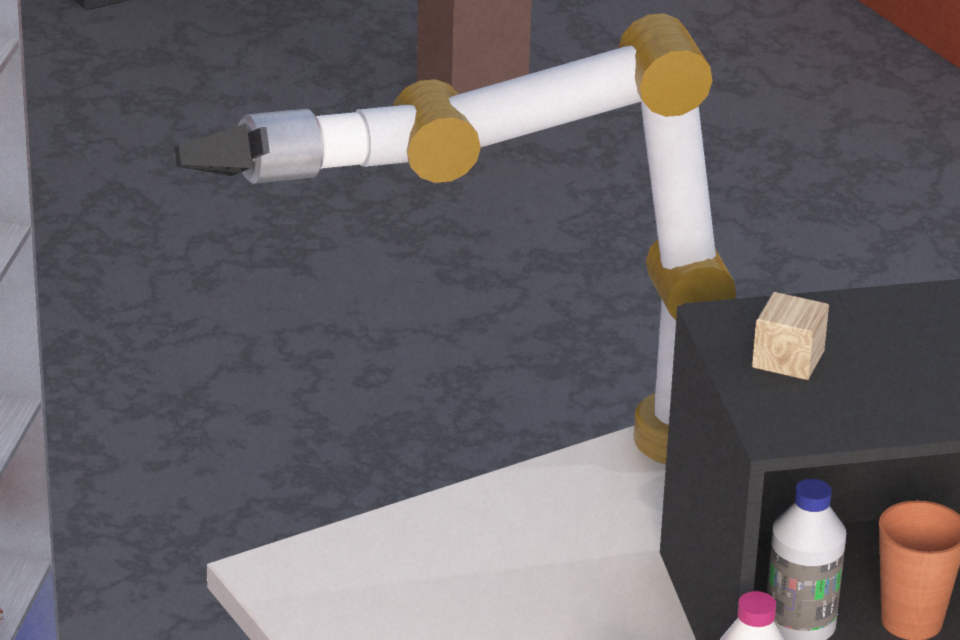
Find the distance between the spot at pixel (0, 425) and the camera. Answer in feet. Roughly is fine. 11
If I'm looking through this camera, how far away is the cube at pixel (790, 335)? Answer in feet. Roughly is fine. 8
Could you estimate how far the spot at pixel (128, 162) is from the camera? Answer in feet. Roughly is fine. 15
